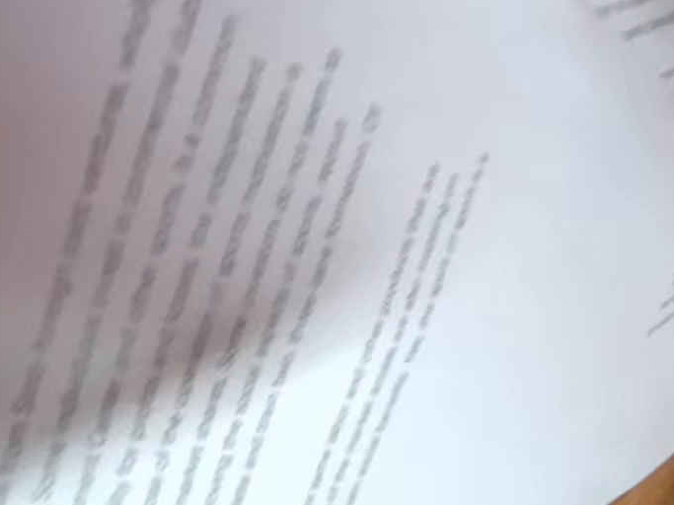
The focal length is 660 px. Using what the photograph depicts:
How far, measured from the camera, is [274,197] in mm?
107

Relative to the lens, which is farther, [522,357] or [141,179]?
[522,357]

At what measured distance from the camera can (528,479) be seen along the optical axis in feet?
0.63

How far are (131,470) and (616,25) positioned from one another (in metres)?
0.13

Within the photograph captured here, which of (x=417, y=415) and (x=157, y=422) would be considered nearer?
(x=157, y=422)

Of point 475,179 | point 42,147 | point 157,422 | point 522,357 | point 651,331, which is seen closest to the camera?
point 42,147

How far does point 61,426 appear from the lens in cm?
9.2

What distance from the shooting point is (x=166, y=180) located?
0.09 metres

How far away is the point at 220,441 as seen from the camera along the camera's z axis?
113 mm

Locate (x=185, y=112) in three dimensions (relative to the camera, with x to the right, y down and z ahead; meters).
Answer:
(-0.022, -0.018, 0.092)

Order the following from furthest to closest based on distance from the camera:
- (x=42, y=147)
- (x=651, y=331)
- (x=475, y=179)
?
(x=651, y=331), (x=475, y=179), (x=42, y=147)

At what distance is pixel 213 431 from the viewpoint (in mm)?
112

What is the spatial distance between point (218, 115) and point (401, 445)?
0.271 feet

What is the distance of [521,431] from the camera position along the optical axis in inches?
7.06

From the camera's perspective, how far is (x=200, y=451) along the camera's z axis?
0.11 meters

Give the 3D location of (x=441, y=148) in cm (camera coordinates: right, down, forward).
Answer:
(1.8, -1.7, 12.9)

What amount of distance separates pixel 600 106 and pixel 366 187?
0.07 m

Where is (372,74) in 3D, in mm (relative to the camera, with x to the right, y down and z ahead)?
(5, -27, 113)

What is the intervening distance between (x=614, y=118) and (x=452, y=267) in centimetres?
5.4

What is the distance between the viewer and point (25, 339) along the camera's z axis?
8.5 cm

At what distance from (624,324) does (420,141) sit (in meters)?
0.11

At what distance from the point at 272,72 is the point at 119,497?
0.07m

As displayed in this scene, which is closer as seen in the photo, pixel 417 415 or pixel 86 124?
pixel 86 124
